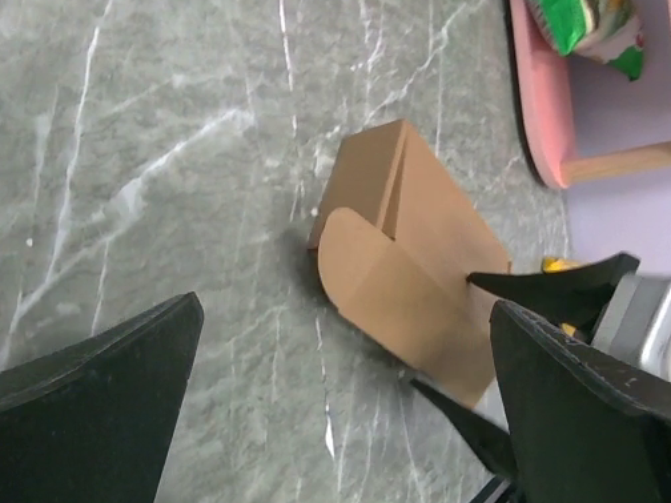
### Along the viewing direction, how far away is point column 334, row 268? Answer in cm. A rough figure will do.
27 centimetres.

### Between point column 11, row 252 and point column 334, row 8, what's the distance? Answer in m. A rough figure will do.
0.27 metres.

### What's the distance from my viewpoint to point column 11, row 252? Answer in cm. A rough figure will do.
20 centimetres.

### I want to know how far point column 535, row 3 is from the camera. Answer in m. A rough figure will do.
0.61 metres.

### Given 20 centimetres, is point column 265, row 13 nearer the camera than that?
No.

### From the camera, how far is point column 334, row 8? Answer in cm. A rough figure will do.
37 centimetres.

